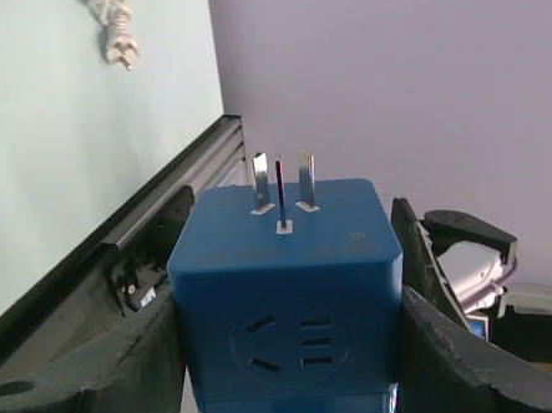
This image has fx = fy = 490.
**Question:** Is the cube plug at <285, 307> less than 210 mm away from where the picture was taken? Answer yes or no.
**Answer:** Yes.

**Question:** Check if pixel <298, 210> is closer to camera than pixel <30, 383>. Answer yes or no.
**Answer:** No.

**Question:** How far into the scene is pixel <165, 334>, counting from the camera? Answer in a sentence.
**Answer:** That's 115 mm.

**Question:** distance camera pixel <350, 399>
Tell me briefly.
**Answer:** Approximately 136 mm.

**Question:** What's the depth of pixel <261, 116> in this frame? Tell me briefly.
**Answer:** Around 833 mm.

